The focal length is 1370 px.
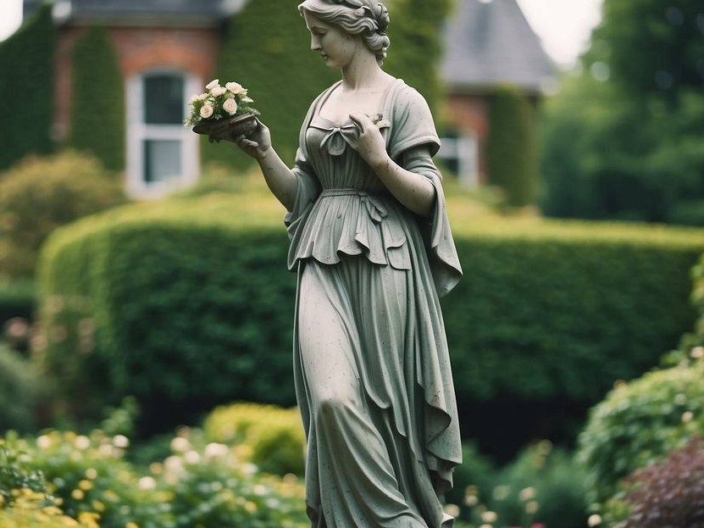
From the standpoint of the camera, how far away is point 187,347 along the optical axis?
15.7 metres

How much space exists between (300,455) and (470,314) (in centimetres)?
391

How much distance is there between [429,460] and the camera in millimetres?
5881

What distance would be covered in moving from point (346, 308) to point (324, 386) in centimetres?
40

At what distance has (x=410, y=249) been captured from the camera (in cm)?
599

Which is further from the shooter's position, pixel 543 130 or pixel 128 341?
pixel 543 130

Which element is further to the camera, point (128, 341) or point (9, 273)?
point (9, 273)

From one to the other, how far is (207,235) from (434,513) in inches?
407

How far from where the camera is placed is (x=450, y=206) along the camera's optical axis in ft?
63.9

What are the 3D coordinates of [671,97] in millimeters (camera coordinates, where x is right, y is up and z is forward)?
(8200, 4262, 35621)

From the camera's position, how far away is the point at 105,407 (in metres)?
17.0

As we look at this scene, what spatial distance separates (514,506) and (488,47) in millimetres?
17553

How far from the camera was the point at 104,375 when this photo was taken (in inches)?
686

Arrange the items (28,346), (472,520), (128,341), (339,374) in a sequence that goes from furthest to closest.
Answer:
(28,346)
(128,341)
(472,520)
(339,374)

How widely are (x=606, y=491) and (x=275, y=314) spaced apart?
233 inches

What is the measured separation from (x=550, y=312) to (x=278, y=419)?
4.45 metres

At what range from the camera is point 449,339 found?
1619 centimetres

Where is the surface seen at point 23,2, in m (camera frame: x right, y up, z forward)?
(-5.96, 4.74, 24.87)

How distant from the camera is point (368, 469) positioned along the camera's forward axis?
5671 mm

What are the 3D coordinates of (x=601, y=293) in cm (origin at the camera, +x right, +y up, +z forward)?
(302, -36, 1669)

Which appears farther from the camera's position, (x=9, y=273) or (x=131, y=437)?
(x=9, y=273)

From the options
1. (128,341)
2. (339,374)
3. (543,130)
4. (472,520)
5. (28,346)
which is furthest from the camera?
(543,130)

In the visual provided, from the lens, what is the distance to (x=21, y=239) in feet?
74.7
